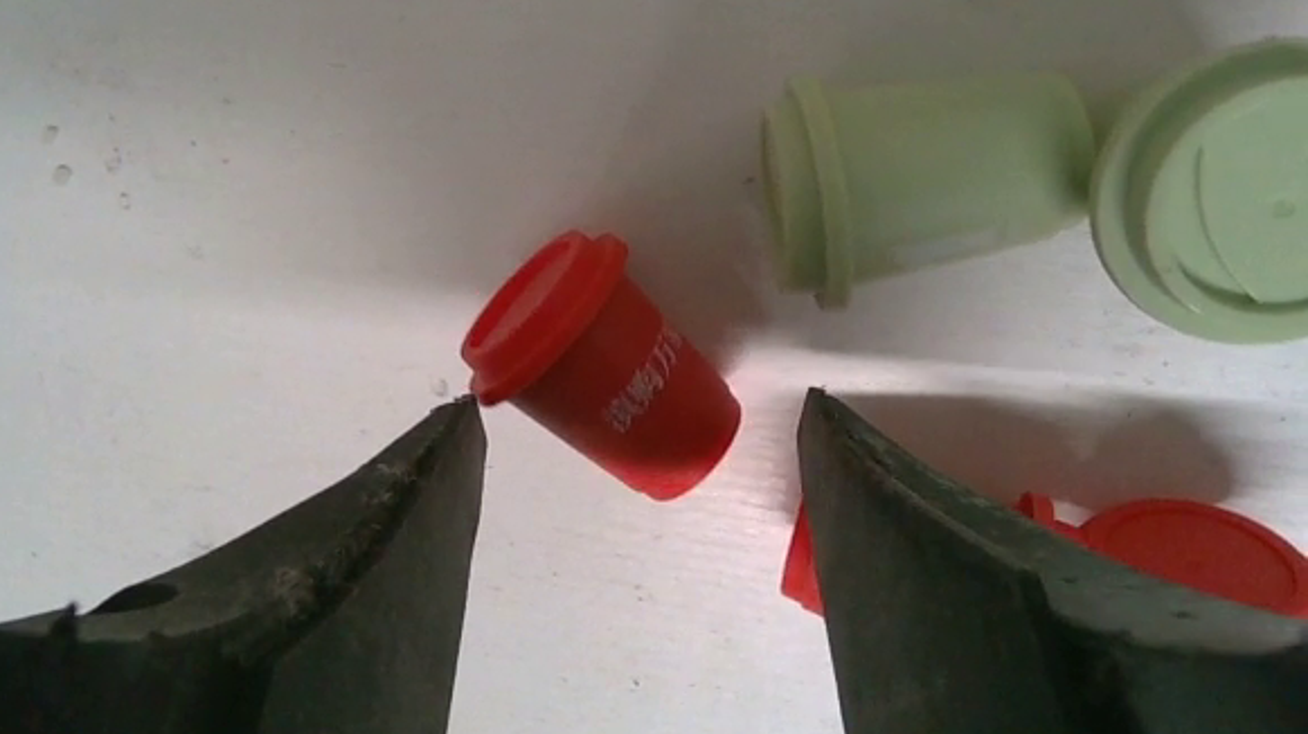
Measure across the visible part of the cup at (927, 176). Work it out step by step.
Physical size ≈ 2.6 cm
Opposite edges: (926, 84), (929, 264)
Apparent size = √((929 - 926)² + (264 - 84)²) = 180 px
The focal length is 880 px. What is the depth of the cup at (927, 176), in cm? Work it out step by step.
Distance = focal length × physical size / apparent size = 880 × 2.6 / 180 = 12.7 cm
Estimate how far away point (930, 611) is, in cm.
9.3
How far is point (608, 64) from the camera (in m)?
0.153
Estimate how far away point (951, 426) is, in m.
0.157
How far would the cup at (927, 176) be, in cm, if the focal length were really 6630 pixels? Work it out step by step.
Distance = focal length × physical size / apparent size = 6630 × 2.6 / 180 = 95.8 cm
